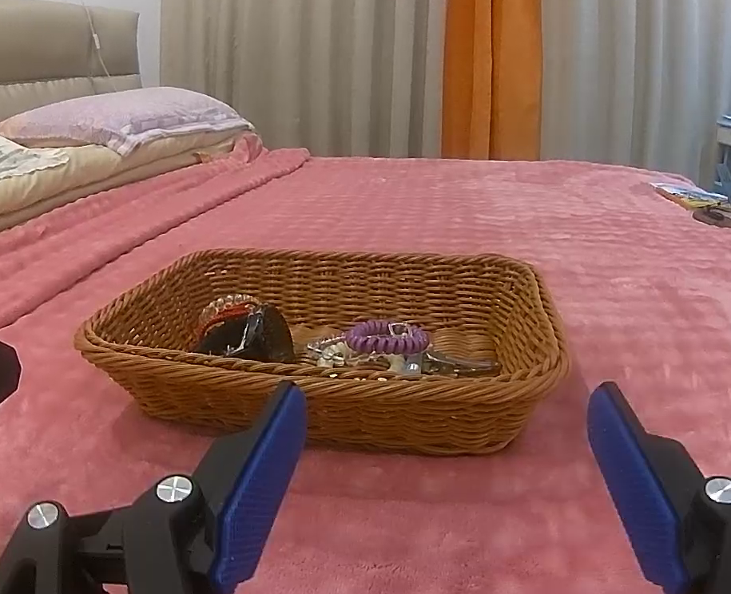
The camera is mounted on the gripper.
Operator: How much distance separates the camera from pixel (168,489)?
[1] 0.08 metres [2] 0.16 metres
Robot: 1
Operator: Which lies at a shorter distance from the camera: pixel (76,13) or pixel (423,74)?
[1] pixel (76,13) [2] pixel (423,74)
Robot: 1
Operator: Does pixel (633,81) lie farther from the camera than pixel (73,477)?
[1] No [2] Yes
Robot: 2
Operator: Of pixel (666,94) and pixel (472,560), is the latter farther from the camera?
[1] Yes [2] No
Robot: 2
Operator: So how far is pixel (76,13) from pixel (666,94)?
[1] 2.37 metres [2] 1.62 metres
Robot: 1
Operator: Checking: how far is pixel (423,74) from pixel (472,560)?
[1] 2.00 metres [2] 3.52 metres [3] 10.92 metres [4] 6.20 metres
Robot: 1
